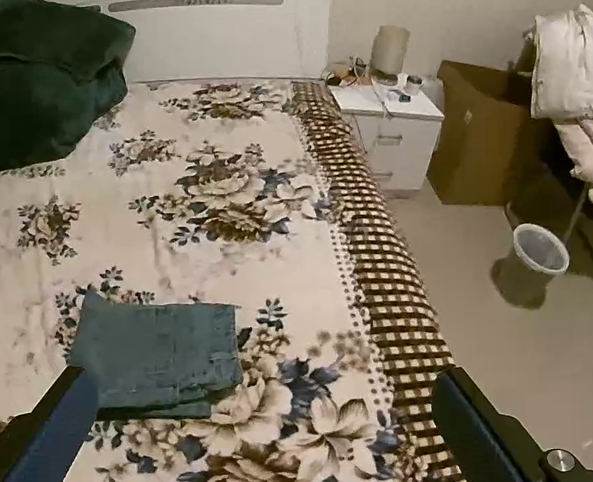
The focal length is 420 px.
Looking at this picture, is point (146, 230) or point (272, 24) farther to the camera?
point (272, 24)

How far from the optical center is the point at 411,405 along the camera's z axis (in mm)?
646

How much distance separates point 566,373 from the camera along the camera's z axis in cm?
129.7

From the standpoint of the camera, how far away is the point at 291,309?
2.531ft

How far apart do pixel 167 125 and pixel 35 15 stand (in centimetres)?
71.0

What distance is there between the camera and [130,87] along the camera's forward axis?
1461 mm

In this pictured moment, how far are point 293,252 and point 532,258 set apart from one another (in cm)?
111.6

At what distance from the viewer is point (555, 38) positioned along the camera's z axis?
1261 millimetres

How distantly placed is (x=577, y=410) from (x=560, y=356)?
234mm

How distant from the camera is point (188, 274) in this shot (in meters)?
0.813

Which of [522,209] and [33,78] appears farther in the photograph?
[522,209]

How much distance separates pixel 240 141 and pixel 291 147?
0.501 feet

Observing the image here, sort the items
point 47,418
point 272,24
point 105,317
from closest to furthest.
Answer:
1. point 47,418
2. point 105,317
3. point 272,24

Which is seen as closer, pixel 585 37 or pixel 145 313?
pixel 145 313

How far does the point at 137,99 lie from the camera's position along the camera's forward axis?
1.375m

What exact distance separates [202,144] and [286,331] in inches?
26.40

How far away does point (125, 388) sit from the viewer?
57.8cm

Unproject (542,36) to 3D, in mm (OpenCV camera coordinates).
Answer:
(995, -809, 1309)

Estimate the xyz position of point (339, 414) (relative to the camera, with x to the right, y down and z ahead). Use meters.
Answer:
(0.073, 0.277, 0.629)

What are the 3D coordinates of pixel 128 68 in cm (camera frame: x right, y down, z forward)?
(-65.9, -69.9, 147.3)

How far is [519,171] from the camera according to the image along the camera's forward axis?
70.58 inches

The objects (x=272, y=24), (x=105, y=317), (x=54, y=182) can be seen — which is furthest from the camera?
(x=272, y=24)

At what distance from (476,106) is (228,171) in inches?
44.60
